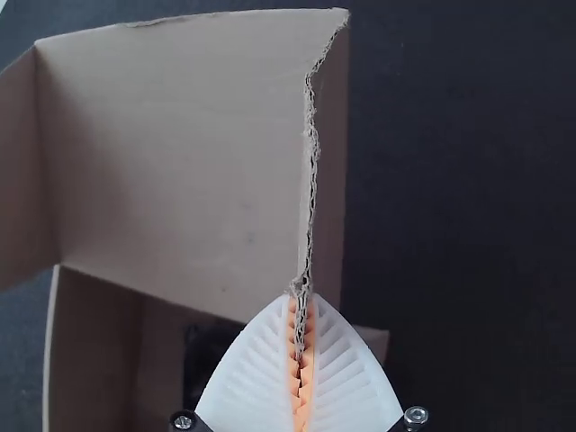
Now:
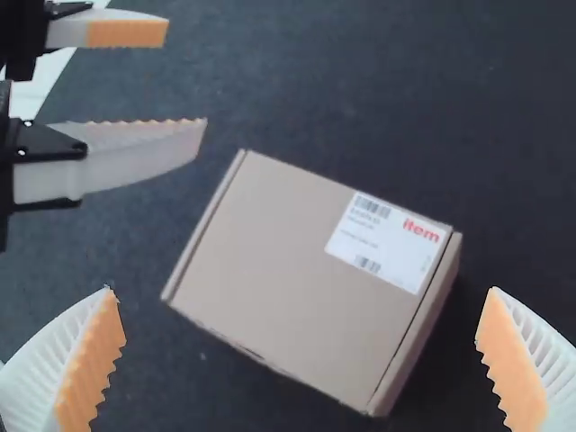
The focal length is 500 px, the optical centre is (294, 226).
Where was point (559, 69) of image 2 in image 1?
[501, 26]
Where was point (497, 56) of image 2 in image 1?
[413, 25]
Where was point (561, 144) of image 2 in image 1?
[521, 133]
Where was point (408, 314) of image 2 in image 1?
out of view
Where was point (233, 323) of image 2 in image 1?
out of view
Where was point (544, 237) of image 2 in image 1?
[516, 273]
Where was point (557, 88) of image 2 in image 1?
[503, 53]
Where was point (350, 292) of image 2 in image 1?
out of view
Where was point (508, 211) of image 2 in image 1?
[460, 247]
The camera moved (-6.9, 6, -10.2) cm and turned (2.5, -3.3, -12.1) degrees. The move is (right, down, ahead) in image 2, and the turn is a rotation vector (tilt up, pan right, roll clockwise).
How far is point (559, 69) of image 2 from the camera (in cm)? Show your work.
Same point in image 1: (501, 26)
Lens distortion: too large to triangulate
Depth by eye ≈ 40.9 cm
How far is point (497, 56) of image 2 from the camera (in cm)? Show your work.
Same point in image 1: (413, 25)
Lens distortion: too large to triangulate
Depth by eye ≈ 43.5 cm
